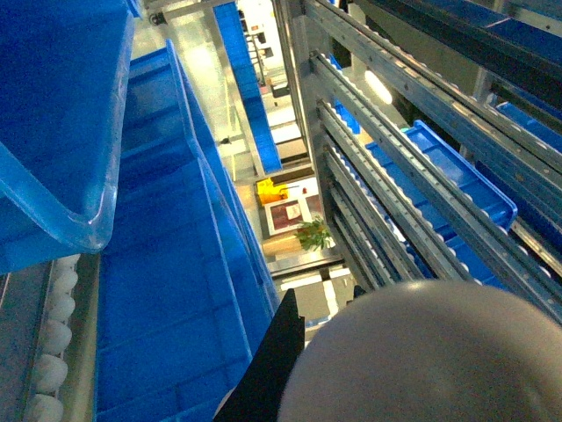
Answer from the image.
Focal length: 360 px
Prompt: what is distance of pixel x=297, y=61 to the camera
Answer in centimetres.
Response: approx. 90.4 centimetres

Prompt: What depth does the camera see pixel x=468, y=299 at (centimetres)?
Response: approx. 8.0 centimetres

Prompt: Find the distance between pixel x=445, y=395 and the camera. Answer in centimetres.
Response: approx. 6.7 centimetres

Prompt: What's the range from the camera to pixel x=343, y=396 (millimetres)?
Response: approx. 73 millimetres

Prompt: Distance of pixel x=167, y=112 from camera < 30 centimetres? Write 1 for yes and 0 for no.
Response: 0

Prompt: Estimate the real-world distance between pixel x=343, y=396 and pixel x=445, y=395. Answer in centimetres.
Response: approx. 2.0 centimetres

